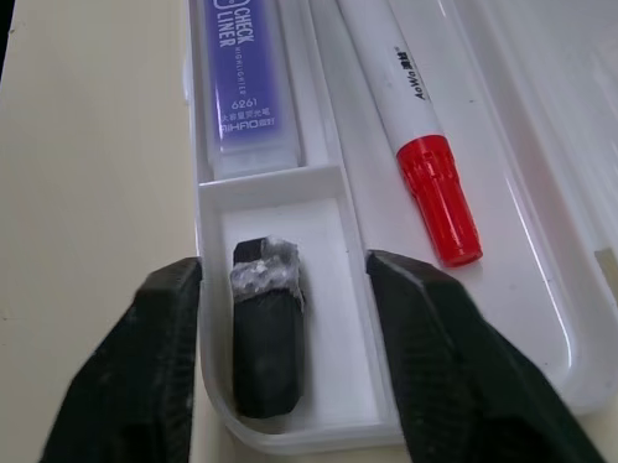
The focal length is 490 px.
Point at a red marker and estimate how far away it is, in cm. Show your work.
Pixel: (394, 81)
Edges: (374, 99), (421, 82)
Span in pixels = √((421 - 374)² + (99 - 82)²) = 50 px
Actual span ≈ 1.4 cm
Distance from the camera = focal length × actual span / span in pixels = 490 × 1.4 / 50 = 13.7 cm
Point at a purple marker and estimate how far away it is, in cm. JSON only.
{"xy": [248, 66], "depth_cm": 14.3}
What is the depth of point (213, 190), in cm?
13.7
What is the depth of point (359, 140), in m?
0.147
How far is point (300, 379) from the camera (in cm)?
11.3
